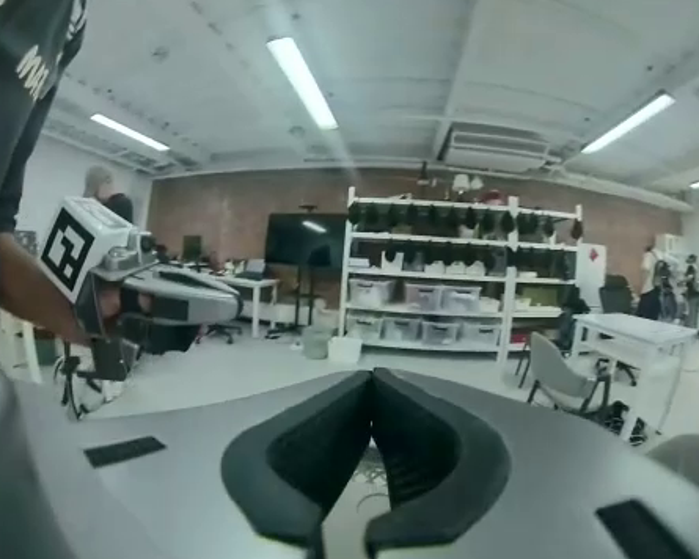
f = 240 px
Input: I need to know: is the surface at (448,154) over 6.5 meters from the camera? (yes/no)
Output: no
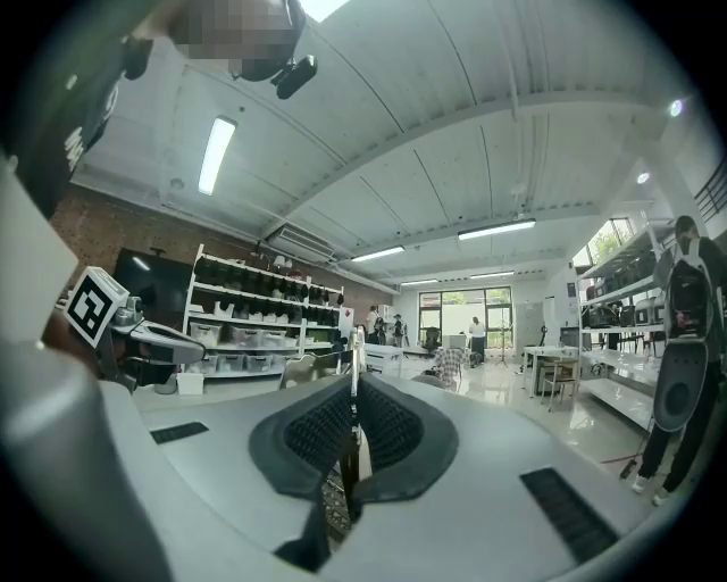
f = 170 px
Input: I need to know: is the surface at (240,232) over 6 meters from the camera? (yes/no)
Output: no
